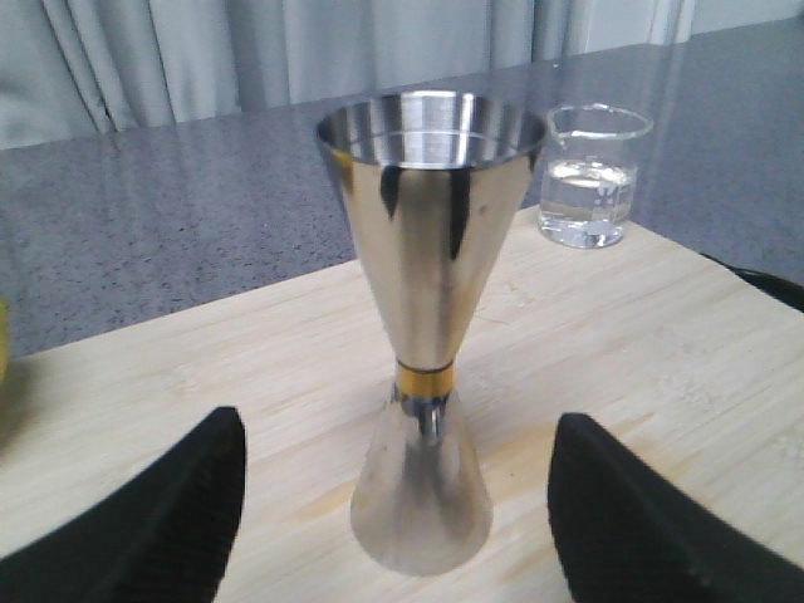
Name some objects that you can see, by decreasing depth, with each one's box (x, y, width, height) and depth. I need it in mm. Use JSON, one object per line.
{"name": "small glass beaker", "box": [538, 103, 114, 146], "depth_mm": 293}
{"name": "yellow object", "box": [396, 361, 58, 36], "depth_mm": 146}
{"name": "silver metal jigger", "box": [318, 90, 227, 485], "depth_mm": 108}

